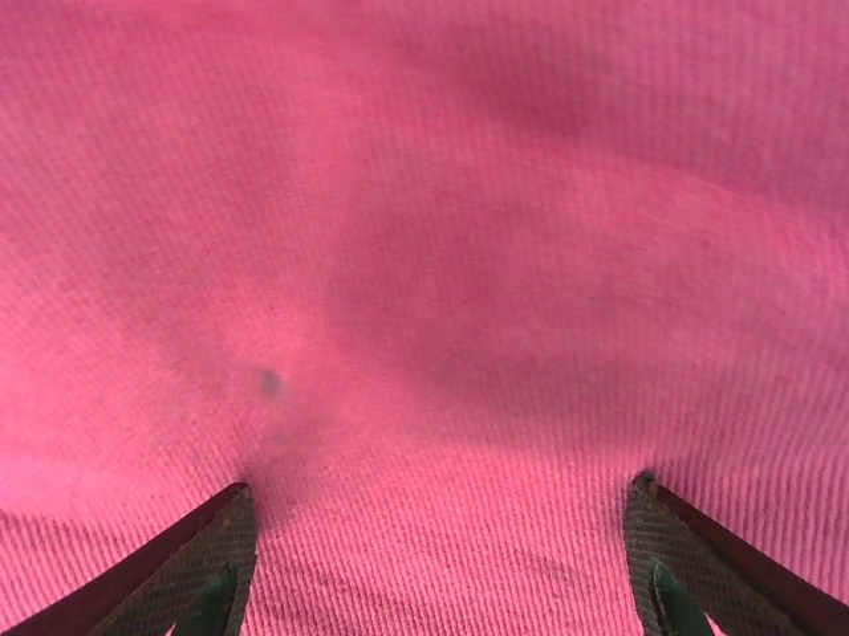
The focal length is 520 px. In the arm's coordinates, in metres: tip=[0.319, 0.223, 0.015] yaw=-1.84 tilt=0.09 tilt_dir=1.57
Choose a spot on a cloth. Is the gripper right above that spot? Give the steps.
Cloth: at (434, 268)
Spot straight below the gripper: (441, 496)
Gap right in the image ≈ -0.002 m
Gap up in the image ≈ 0.043 m
Image right, in the arm's axes = (cos(yaw), sin(yaw)) = (cos(-1.84), sin(-1.84)) = (-0.266, -0.964)
Image up, in the arm's axes = (-sin(yaw), cos(yaw)) = (0.964, -0.266)
Move = gap right · image right + gap up · image up = -0.002 · (-0.266, -0.964) + 0.043 · (0.964, -0.266) = (0.042, -0.010) m
New position = tip + move = (0.319, 0.223) + (0.042, -0.010) = (0.361, 0.213) m
Distance to move = √(0.042² + (-0.010)²) = 0.043 m
Lined up (within 0.02 m)? 0.043 ≥ 0.02, so no
